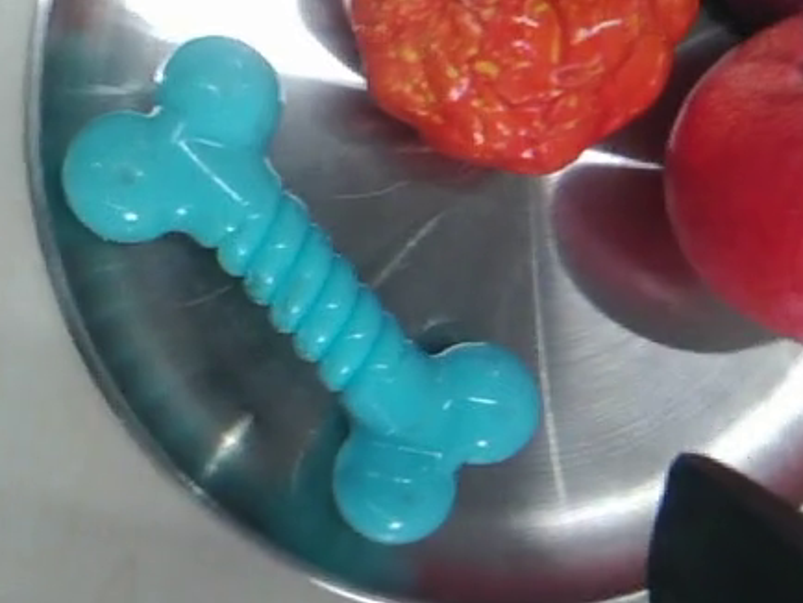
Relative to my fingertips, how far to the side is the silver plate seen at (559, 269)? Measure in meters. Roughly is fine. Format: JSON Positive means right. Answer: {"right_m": 0.07}
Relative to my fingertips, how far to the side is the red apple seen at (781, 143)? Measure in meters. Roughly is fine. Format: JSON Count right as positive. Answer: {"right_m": 0.10}
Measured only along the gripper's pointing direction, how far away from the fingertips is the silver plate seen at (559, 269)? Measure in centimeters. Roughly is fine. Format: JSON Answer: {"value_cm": 14}
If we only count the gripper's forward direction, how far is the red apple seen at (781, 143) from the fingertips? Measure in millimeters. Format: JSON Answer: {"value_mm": 96}
